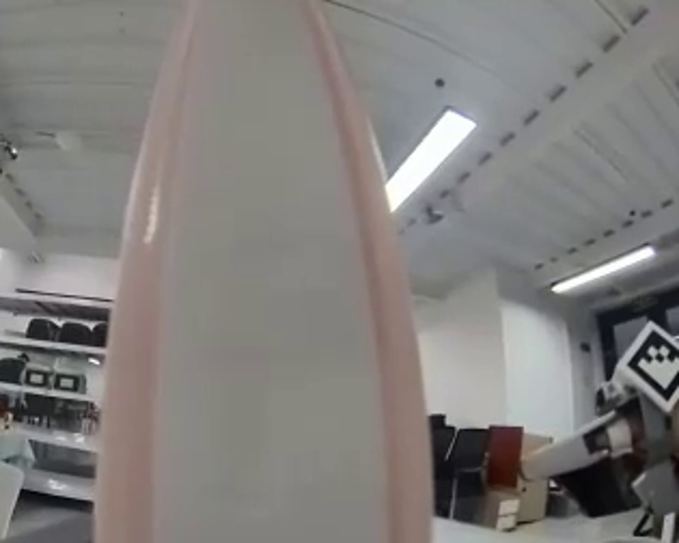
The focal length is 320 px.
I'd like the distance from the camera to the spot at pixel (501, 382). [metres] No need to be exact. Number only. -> 3.4
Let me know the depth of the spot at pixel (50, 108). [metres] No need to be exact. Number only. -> 1.6
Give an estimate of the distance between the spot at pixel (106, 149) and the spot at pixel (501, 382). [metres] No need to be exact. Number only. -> 4.4
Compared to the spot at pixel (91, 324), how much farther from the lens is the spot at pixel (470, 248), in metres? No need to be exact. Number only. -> 1.2
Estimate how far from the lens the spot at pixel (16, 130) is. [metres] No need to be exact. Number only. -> 1.7
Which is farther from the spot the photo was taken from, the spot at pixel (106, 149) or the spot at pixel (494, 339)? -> spot at pixel (494, 339)
